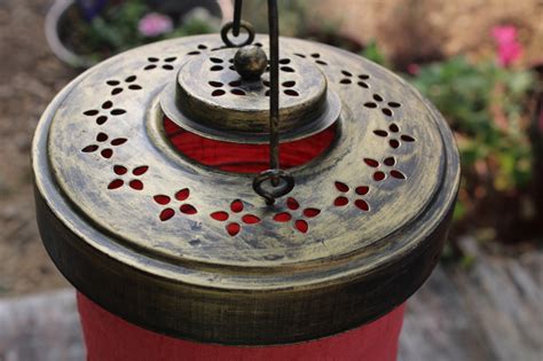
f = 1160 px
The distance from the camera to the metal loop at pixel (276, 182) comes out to 52.5 cm.
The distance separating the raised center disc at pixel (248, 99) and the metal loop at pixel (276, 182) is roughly 4.6 cm.
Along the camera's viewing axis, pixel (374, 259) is 51.3 cm out.
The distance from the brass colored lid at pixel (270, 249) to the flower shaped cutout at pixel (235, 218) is 2.5 cm.
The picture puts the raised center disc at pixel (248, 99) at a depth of 54.4 cm.
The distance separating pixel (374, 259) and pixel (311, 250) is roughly 2.9 cm.
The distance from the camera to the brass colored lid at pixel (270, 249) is 50.8 cm.
